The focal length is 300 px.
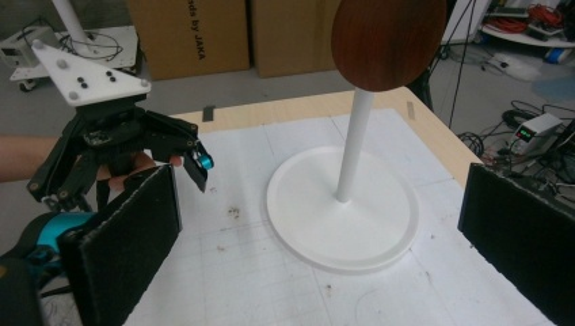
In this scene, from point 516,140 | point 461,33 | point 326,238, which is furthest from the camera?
point 461,33

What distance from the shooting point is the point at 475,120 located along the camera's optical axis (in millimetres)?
1637

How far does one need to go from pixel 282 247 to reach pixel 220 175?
6.07 inches

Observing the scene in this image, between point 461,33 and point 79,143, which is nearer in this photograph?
point 79,143

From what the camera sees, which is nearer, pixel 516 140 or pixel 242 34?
pixel 516 140

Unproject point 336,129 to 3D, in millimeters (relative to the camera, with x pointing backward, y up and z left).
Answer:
(-531, 59, -89)

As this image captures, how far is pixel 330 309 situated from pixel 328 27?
1833mm

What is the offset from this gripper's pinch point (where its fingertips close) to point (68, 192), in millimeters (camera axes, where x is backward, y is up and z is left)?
(-126, -18, 187)

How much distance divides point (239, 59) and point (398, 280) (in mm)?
1868

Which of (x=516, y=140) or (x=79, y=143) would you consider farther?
(x=516, y=140)

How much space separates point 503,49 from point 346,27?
8.828 feet

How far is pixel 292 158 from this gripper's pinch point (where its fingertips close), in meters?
0.35

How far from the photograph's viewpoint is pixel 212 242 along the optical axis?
0.37 meters

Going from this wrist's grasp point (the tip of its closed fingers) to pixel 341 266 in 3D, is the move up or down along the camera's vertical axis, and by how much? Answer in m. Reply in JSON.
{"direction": "down", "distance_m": 0.113}

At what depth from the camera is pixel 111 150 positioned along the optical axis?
0.908 ft

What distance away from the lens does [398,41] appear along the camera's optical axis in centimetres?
20.1

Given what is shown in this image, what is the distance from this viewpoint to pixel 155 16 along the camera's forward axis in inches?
64.61

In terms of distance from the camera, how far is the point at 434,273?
34.1 centimetres

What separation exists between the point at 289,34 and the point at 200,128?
1.44m

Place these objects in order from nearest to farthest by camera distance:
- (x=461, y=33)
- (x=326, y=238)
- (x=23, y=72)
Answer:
(x=326, y=238) < (x=23, y=72) < (x=461, y=33)

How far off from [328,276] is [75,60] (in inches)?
12.75

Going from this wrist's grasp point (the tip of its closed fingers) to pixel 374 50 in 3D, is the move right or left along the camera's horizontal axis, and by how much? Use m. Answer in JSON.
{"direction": "right", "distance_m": 0.053}

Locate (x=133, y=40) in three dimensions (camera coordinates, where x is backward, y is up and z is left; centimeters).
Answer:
(-212.6, 88.8, 111.6)

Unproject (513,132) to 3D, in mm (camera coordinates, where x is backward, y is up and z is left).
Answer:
(-1553, 160, -1200)

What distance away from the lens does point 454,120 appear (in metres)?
1.64

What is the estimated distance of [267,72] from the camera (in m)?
1.94

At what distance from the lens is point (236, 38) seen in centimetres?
185.8
